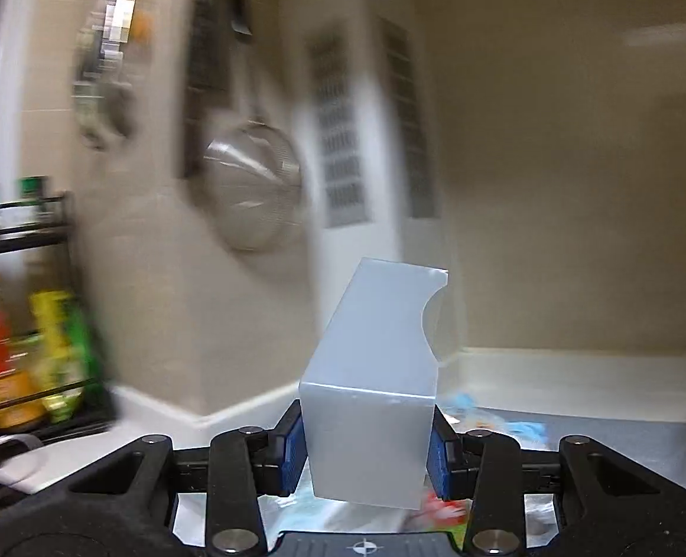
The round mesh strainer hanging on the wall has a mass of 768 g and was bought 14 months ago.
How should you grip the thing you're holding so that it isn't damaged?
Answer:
gently, so its sides don't crush
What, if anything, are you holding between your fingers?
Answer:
a white box with a notched edge
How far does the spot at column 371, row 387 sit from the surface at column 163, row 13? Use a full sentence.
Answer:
A string stretched from the surface at column 163, row 13 to the spot at column 371, row 387 would measure 56.0 centimeters.
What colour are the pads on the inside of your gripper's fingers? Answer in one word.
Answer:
Blue
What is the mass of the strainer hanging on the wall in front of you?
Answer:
The strainer has a mass of 768 g.
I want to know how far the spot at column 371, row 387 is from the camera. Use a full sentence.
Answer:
Along the camera's viewing axis, the spot at column 371, row 387 is 11.4 centimeters out.
